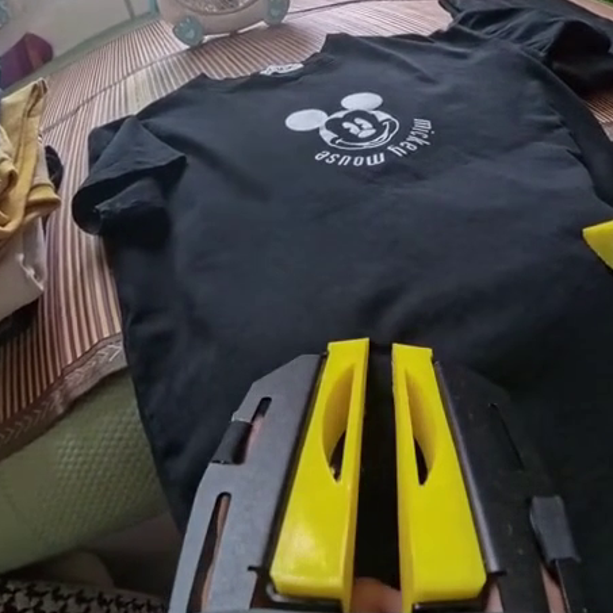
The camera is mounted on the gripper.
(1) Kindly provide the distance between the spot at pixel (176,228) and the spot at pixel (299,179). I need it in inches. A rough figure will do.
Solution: ~5 inches
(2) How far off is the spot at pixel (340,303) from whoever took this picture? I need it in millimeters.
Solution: ~241 millimeters
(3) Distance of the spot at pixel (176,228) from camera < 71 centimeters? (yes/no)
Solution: yes
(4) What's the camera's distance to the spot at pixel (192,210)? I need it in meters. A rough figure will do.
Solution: ~0.39 meters
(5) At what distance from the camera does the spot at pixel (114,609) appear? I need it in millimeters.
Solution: ~410 millimeters
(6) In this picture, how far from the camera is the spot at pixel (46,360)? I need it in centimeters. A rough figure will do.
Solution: ~34 centimeters
